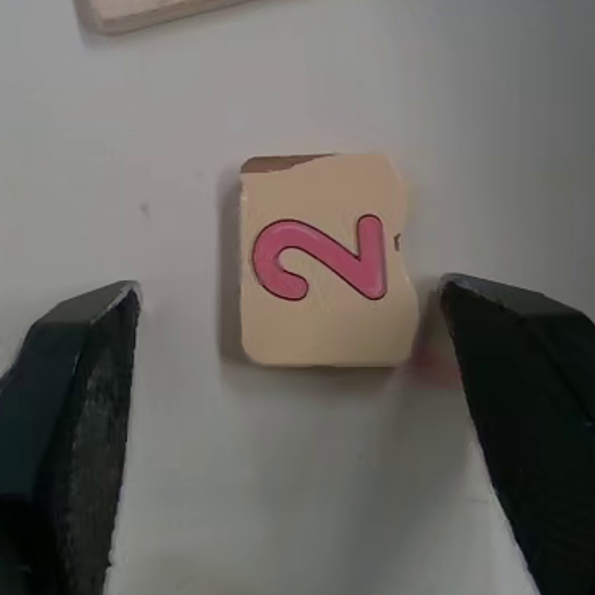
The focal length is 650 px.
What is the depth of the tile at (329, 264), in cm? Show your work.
Real size ≈ 3.5 cm
Endpoints: (329, 155), (329, 365)
Size in pixels = 365 - 155 = 210 px
Distance from the camera = focal length * real size / size in pixels = 650 * 3.5 / 210 = 10.8 cm
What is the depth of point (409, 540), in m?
0.09
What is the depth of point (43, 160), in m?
0.11
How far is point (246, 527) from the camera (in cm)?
9.5
